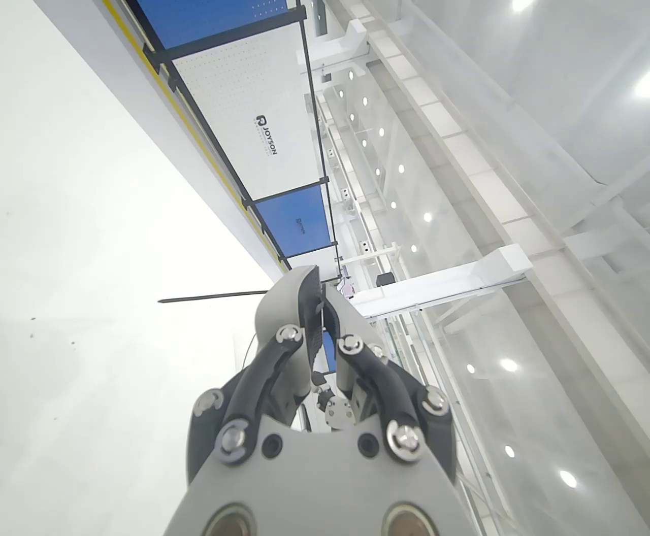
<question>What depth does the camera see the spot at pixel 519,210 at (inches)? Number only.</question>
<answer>107.6</answer>
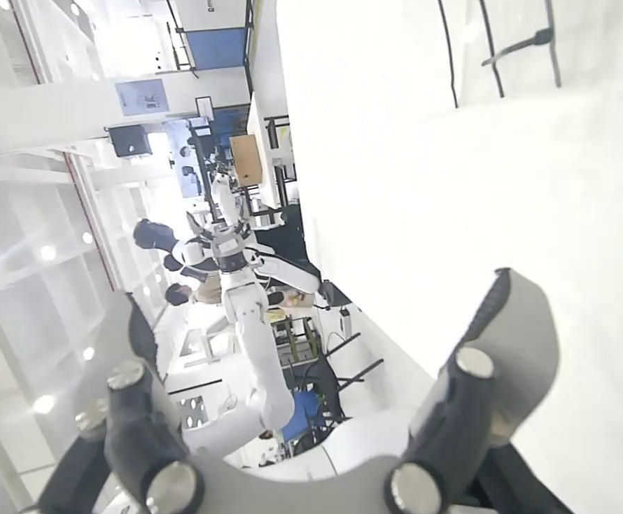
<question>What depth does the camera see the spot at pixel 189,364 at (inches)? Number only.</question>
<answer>231.3</answer>
